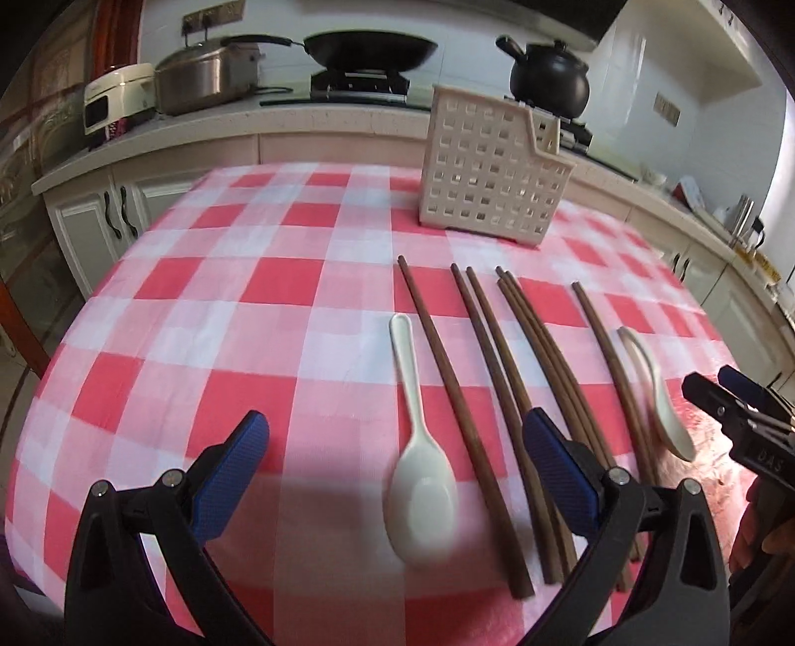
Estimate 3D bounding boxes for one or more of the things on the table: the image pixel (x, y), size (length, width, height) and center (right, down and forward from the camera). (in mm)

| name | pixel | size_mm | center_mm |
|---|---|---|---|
| white spoon | [421, 514] | [147, 29, 20] | [10, 46, 148] |

